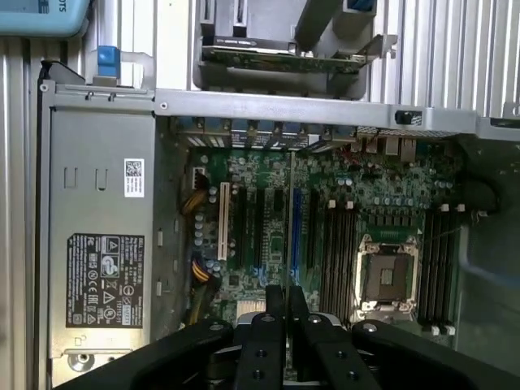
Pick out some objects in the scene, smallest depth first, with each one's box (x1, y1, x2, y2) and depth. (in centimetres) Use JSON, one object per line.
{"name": "green expansion card", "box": [202, 37, 375, 76], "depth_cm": 30.0}
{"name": "open metal computer case", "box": [27, 0, 520, 388], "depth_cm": 37.2}
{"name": "green expansion card", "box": [188, 138, 463, 330], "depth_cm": 37.8}

